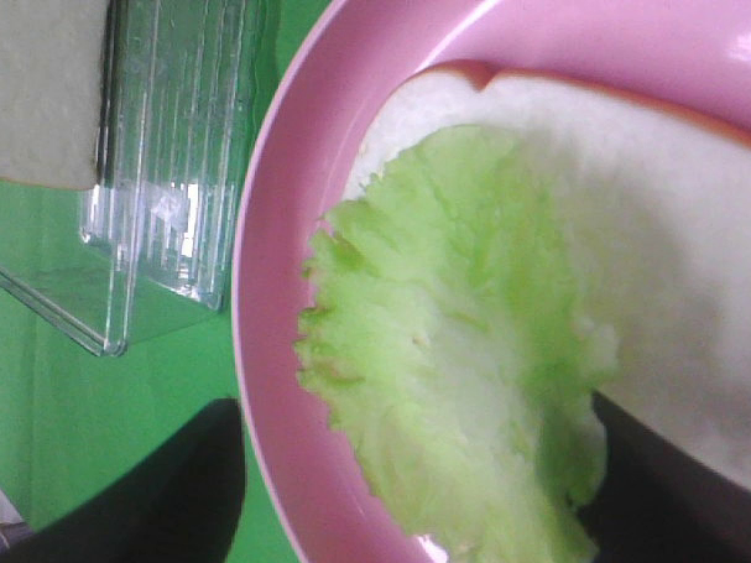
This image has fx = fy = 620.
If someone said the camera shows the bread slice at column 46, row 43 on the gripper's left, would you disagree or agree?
agree

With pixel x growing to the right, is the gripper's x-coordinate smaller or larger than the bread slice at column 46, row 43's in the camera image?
larger

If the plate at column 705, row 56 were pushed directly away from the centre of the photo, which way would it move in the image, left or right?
right

